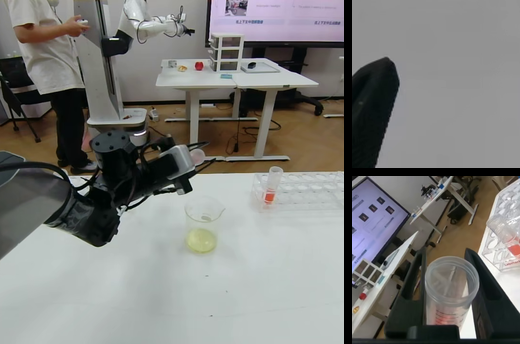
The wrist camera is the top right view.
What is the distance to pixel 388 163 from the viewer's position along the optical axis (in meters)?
0.281

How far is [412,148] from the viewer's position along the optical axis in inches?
11.31

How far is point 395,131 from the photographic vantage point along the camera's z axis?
30.2cm

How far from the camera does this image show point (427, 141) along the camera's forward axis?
0.950 feet

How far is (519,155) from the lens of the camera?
0.268 metres

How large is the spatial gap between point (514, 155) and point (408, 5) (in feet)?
0.760

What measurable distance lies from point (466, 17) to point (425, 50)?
6.5 centimetres

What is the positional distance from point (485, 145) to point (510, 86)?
2.57 inches

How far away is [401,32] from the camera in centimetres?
39.5

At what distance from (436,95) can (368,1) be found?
17.3 centimetres

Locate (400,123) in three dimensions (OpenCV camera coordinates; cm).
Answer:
(-2.6, 3.1, 30.7)

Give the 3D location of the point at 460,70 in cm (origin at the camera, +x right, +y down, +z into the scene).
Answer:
(2.3, -1.3, 34.3)

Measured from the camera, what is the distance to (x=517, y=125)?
28.8 cm

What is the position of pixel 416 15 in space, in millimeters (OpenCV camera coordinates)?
(-19, -73, 415)

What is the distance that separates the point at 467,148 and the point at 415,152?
3.8 centimetres

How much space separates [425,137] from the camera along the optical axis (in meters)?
0.293

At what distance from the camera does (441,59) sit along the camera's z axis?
0.357 m
